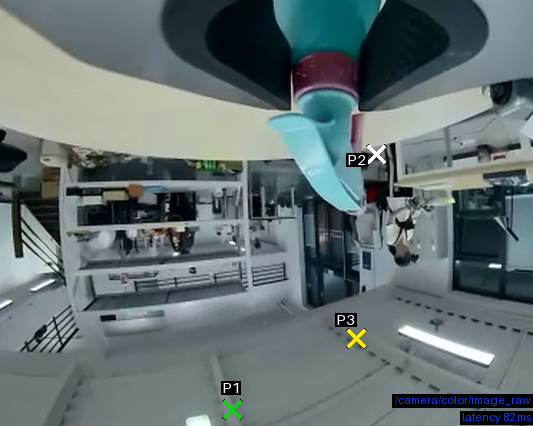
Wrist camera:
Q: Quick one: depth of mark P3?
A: About 2.68 metres from the camera.
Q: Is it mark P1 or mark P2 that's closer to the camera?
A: Going with mark P1.
